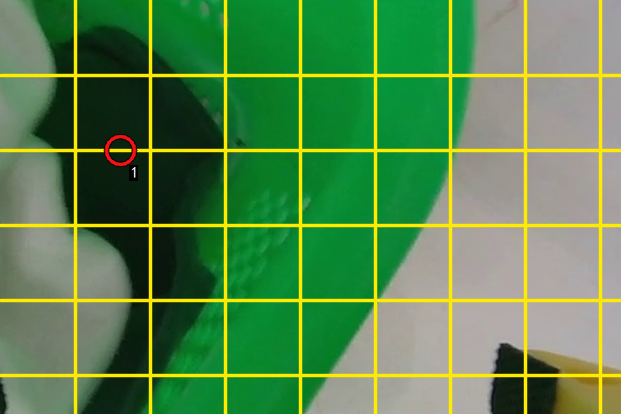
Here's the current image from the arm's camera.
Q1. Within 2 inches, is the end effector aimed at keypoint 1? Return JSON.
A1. {"answer": true}

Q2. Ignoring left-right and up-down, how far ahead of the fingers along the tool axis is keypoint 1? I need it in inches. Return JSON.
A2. {"answer_in": 3.6}

